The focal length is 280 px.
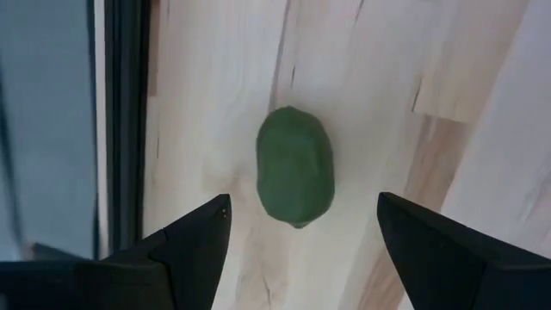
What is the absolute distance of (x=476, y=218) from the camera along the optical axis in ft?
0.61

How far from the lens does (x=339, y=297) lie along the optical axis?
0.742 feet

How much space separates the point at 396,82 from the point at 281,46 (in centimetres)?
7.7

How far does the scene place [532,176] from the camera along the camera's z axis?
17.1 centimetres

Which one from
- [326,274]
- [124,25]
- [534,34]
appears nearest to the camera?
[534,34]

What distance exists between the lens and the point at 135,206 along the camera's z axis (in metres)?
0.24

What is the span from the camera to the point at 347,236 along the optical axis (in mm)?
209

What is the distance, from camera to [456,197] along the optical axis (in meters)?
0.18

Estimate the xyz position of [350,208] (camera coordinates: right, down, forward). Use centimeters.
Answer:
(5.3, 3.7, 20.3)

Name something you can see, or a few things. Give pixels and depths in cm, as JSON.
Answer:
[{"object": "green oval toy fruit", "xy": [294, 166], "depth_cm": 15.5}]

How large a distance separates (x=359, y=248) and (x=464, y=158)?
0.313 feet

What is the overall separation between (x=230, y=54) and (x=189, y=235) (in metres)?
0.15

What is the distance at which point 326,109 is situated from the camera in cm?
18.7

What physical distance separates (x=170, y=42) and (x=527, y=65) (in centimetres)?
22.3

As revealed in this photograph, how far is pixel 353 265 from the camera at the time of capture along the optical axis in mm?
215

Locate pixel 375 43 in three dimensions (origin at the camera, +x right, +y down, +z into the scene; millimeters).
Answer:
(60, -70, 170)

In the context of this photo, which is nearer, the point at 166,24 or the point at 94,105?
the point at 166,24
